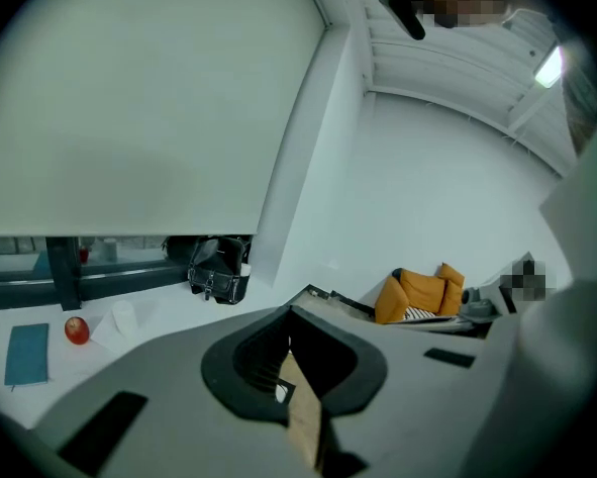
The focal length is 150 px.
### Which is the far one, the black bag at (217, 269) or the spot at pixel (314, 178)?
The spot at pixel (314, 178).

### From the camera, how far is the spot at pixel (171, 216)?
0.42m.

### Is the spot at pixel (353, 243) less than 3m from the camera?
Yep.

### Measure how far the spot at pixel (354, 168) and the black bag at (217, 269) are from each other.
1.69m.

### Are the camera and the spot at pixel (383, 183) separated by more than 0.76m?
Yep.

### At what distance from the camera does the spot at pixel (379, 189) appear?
1.53m.

